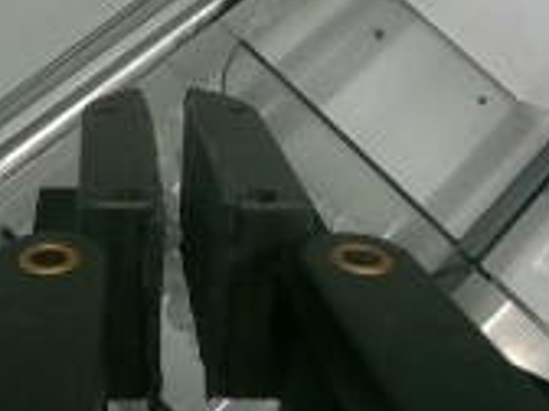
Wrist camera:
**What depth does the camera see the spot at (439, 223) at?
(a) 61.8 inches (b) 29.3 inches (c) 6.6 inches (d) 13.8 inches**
c

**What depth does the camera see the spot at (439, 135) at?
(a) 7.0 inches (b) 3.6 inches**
a

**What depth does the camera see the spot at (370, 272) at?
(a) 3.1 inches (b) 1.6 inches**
a

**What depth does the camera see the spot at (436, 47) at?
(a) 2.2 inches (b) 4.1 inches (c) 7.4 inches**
c

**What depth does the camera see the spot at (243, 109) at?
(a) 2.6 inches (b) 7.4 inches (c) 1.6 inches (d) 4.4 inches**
d

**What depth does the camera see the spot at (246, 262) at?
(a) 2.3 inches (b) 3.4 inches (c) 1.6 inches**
b

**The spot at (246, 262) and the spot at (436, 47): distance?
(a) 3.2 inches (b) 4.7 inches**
b

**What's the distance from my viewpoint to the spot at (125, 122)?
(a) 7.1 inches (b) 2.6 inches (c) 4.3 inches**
c

